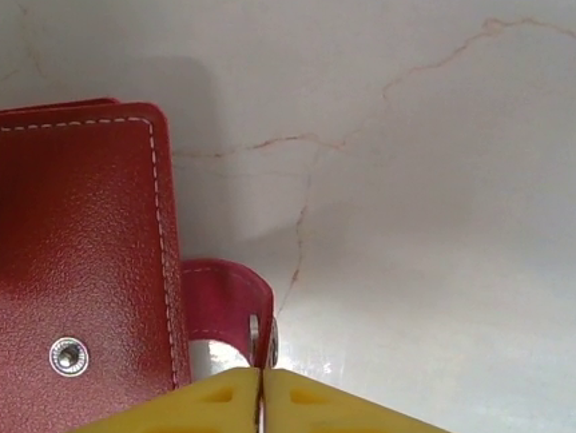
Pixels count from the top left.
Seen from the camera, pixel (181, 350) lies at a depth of 11.0 centimetres.
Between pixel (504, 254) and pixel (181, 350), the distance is 8.5 centimetres.
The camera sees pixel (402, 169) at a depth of 13.1 centimetres.
